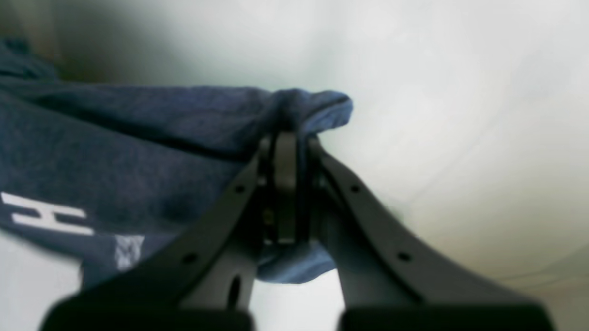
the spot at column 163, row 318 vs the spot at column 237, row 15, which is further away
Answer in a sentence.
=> In terms of distance to the camera, between the spot at column 163, row 318 and the spot at column 237, row 15 the larger belongs to the spot at column 237, row 15.
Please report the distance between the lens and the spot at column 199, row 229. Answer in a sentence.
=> The distance between the lens and the spot at column 199, row 229 is 0.067 metres.
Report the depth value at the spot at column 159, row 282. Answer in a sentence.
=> The z-distance from the camera to the spot at column 159, row 282 is 0.050 metres.
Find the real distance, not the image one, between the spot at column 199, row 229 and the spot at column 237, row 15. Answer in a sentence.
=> Measured point to point, the spot at column 199, row 229 and the spot at column 237, row 15 are 0.231 metres apart.
